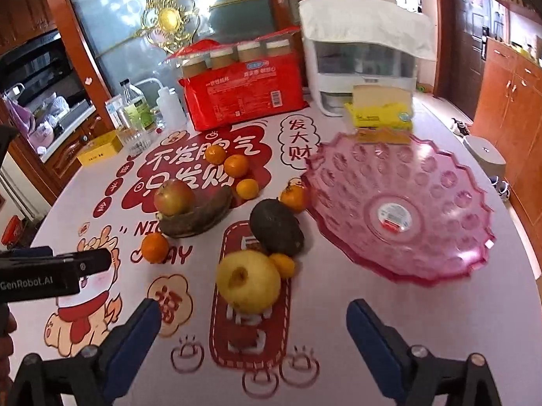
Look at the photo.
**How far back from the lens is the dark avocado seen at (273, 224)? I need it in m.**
0.286 metres

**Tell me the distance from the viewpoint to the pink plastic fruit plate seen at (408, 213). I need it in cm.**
30.2 centimetres

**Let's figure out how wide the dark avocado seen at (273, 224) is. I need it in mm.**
54 millimetres

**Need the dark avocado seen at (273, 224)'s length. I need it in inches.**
3.2 inches

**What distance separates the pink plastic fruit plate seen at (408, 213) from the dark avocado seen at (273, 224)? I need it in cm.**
20.8 centimetres

